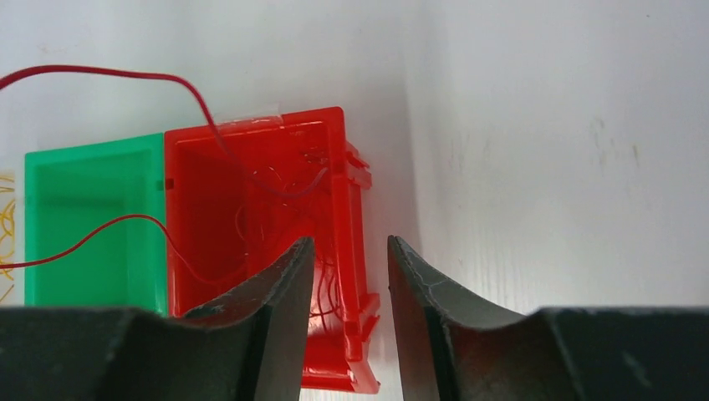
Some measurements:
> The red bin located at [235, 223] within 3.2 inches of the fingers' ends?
no
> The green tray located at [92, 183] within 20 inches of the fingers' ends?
yes
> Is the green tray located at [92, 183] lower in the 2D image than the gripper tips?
no
